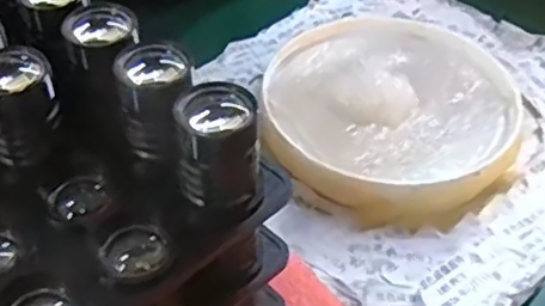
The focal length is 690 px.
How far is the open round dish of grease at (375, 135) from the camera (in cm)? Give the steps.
Edge pixels: (261, 121), (524, 121)
Actual span ≈ 12.6 cm
Span in the image = 524 - 261 = 263 px
Depth = focal length × actual span / span in the image = 690 × 12.6 / 263 = 33.1 cm
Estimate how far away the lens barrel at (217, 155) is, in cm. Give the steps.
Edge pixels: (214, 81), (222, 213)
Actual span ≈ 3.7 cm
Span in the image = √((222 - 214)² + (213 - 81)²) = 132 px
Depth = focal length × actual span / span in the image = 690 × 3.7 / 132 = 19.3 cm
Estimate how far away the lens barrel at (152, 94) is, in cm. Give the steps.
Edge pixels: (152, 43), (152, 160)
Actual span ≈ 3.5 cm
Span in the image = 160 - 43 = 117 px
Depth = focal length × actual span / span in the image = 690 × 3.5 / 117 = 20.6 cm
